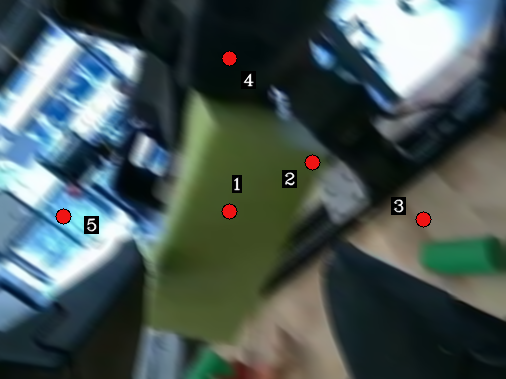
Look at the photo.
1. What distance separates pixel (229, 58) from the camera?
12 cm
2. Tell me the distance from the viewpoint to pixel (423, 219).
51 cm
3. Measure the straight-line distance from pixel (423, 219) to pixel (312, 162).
43 cm
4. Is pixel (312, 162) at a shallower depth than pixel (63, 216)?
yes
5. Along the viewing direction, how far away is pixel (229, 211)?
11 cm
